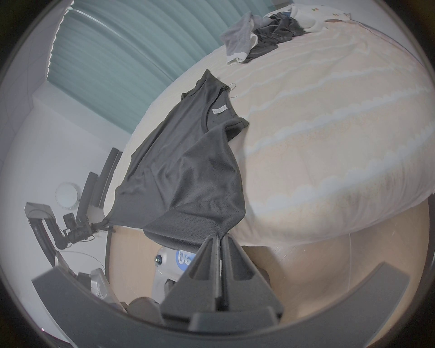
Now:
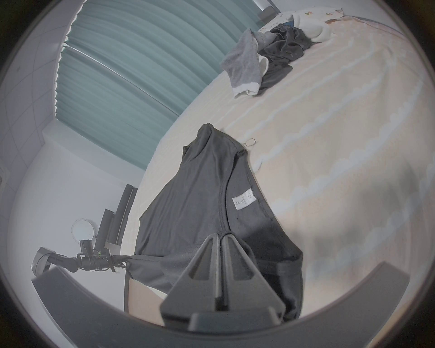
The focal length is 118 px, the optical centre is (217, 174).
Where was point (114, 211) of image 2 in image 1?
[98, 174]
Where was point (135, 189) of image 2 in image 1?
[120, 152]
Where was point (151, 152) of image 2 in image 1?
[140, 116]
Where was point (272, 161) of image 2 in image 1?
[241, 97]
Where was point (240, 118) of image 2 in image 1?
[227, 77]
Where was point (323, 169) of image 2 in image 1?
[271, 97]
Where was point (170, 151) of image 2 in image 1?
[163, 108]
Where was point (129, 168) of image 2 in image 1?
[116, 132]
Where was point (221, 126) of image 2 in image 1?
hidden
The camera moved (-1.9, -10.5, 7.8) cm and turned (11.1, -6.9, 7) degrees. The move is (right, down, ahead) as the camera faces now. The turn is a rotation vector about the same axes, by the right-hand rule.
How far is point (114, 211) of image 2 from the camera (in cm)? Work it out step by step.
Match in image 1: (98, 174)
Lens distortion: too large to triangulate
Depth by eye: about 175.7 cm
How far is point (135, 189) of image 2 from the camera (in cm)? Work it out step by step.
Match in image 1: (120, 152)
Lens distortion: too large to triangulate
Depth by eye: about 219.3 cm
